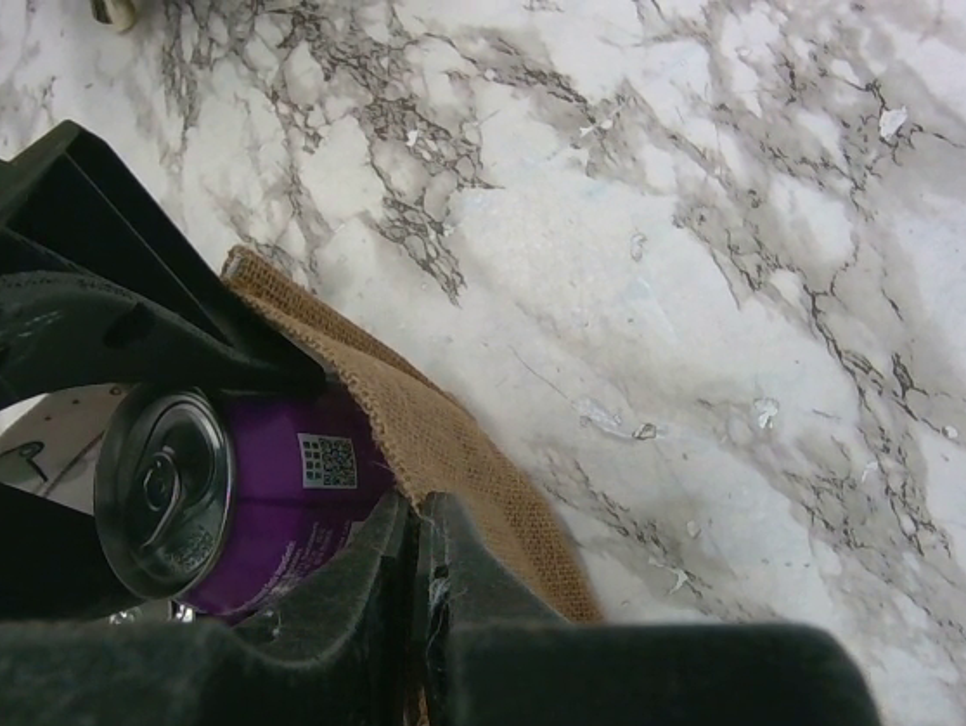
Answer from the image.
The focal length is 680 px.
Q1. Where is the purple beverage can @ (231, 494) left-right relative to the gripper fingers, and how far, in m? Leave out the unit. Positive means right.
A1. -0.042

